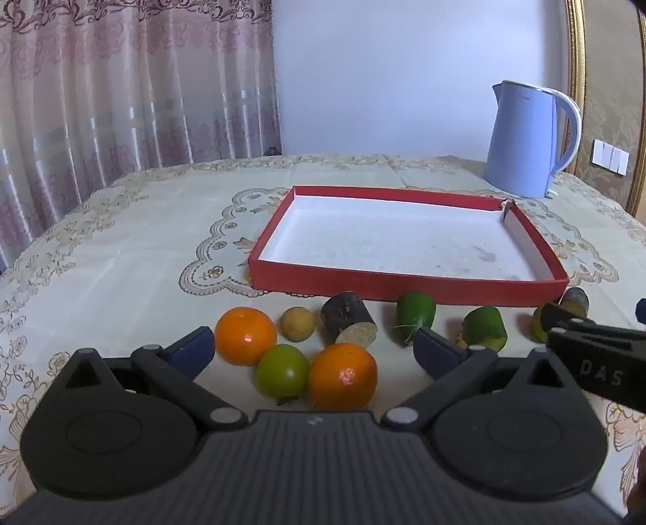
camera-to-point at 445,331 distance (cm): 22.5
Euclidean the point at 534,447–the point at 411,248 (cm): 30.2
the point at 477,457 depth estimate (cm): 4.2
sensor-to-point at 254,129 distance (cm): 127.3
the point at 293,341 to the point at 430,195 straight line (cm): 28.0
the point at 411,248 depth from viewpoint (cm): 33.0
